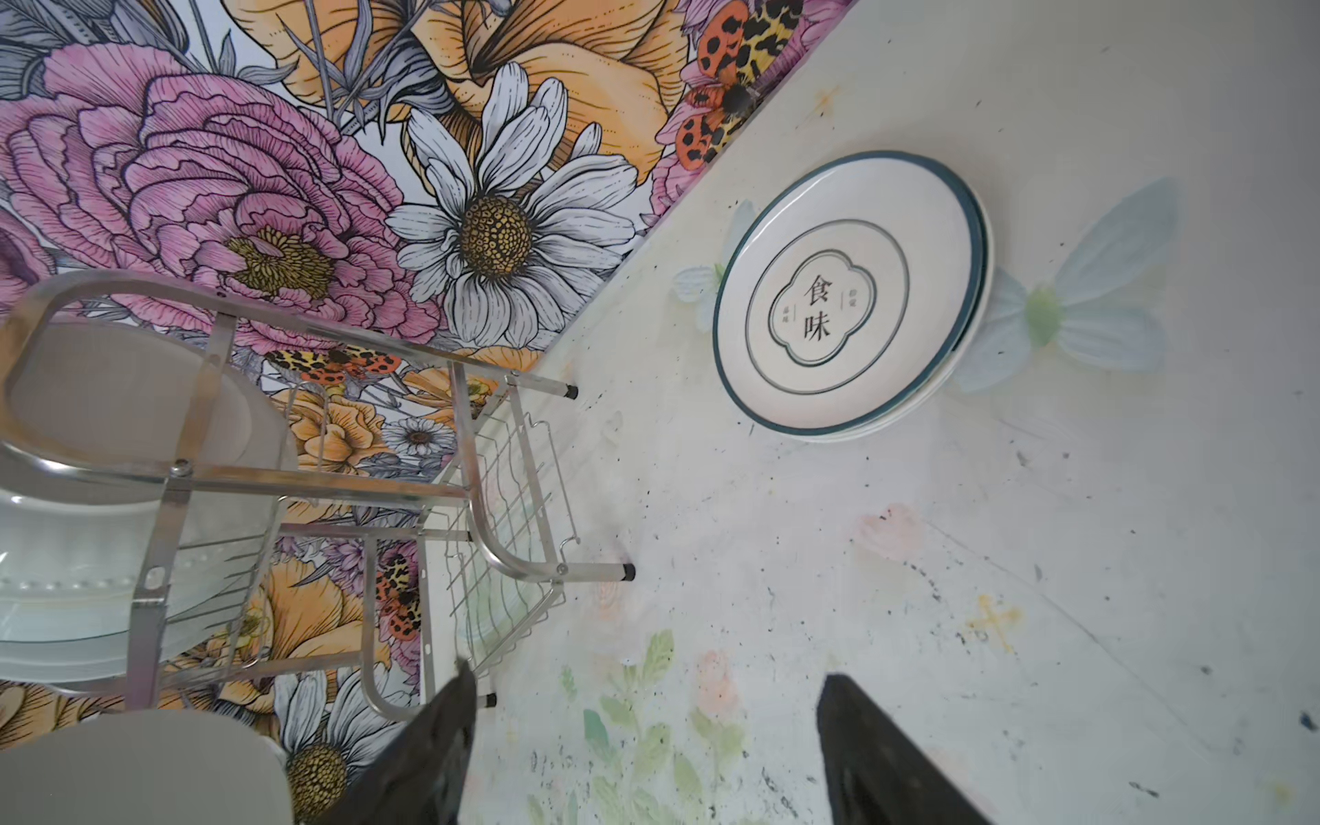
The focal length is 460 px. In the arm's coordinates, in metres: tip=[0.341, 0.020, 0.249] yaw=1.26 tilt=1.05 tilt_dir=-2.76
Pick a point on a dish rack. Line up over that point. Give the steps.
Dish rack: at (520, 571)
Spot straight below the gripper: (969, 619)
Offset right in the picture ≈ -0.277 m
Offset up in the picture ≈ 0.025 m
Picture right, in the arm's axes = (cos(yaw), sin(yaw)) = (cos(1.26), sin(1.26)) = (0.306, 0.952)
Picture up, in the arm's axes = (-sin(yaw), cos(yaw)) = (-0.952, 0.306)
Move = offset right * picture right + offset up * picture up = -0.277 * (0.306, 0.952) + 0.025 * (-0.952, 0.306) = (-0.109, -0.256) m
New position = tip + move = (0.341, 0.020) + (-0.109, -0.256) = (0.232, -0.236) m
Distance to move = sqrt((-0.109)^2 + (-0.256)^2) = 0.278 m
Lined up already (within 0.02 m)? 0.278 >= 0.02, so no
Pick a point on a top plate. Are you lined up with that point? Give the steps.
Top plate: at (854, 282)
Spot straight below the gripper: (969, 619)
Offset right in the picture ≈ -0.028 m
Offset up in the picture ≈ 0.198 m
Picture right, in the arm's axes = (cos(yaw), sin(yaw)) = (cos(1.26), sin(1.26)) = (0.306, 0.952)
Picture up, in the arm's axes = (-sin(yaw), cos(yaw)) = (-0.952, 0.306)
Move = offset right * picture right + offset up * picture up = -0.028 * (0.306, 0.952) + 0.198 * (-0.952, 0.306) = (-0.197, 0.034) m
New position = tip + move = (0.341, 0.020) + (-0.197, 0.034) = (0.144, 0.054) m
Distance to move = sqrt((-0.197)^2 + 0.034^2) = 0.200 m
Lined up (within 0.02 m)? 0.200 >= 0.02, so no
